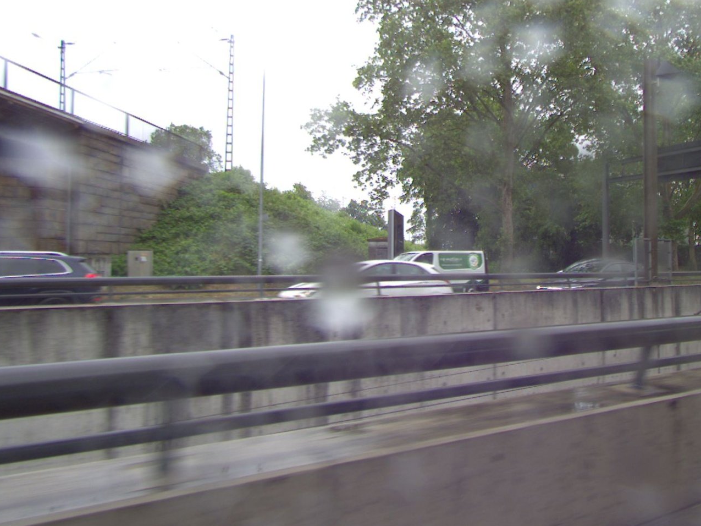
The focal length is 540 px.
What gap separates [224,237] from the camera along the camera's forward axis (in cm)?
2489

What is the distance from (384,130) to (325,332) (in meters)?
18.2

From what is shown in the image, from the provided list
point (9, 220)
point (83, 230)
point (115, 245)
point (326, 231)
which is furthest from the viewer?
point (326, 231)

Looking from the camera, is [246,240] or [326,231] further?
[326,231]

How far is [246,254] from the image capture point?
24557 millimetres

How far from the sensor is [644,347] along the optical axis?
13887 millimetres

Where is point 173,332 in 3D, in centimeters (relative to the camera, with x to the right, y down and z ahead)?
(-284, 107, 922)

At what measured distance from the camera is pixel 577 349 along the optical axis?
13.0 metres

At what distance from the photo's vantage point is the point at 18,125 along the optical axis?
19735 mm

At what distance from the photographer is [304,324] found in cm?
1014

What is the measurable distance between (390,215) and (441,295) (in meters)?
14.9

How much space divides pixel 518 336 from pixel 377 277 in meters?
3.79

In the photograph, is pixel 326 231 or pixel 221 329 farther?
pixel 326 231

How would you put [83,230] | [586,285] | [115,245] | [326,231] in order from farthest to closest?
[326,231], [115,245], [83,230], [586,285]

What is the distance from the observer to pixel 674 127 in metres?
42.9

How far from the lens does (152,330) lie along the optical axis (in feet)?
29.9

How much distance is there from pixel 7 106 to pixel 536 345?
18.3m

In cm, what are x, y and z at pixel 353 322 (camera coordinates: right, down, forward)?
(9, 109, 1055)

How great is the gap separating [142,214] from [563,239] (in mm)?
39927

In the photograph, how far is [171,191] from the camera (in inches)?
1087

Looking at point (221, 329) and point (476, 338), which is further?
point (476, 338)

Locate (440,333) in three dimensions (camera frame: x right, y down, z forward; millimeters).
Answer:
(1918, 1415, 11321)

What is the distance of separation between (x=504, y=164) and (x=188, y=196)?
1663 centimetres
